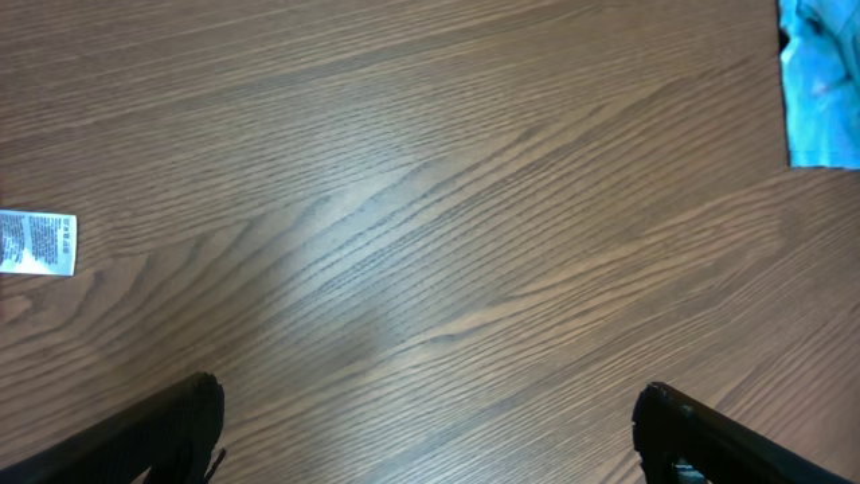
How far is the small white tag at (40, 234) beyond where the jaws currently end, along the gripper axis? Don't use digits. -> six inches
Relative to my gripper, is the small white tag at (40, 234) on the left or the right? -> left
